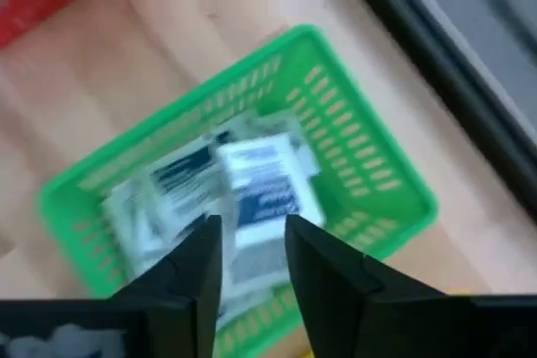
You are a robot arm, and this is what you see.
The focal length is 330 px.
Align with the green bin at 381,149: left or right? right
How far is the white packets at 261,179 from the end of the gripper fingers (inches)? 2.1
Depth of the green bin at 381,149 from the viewer (inches)? 6.2
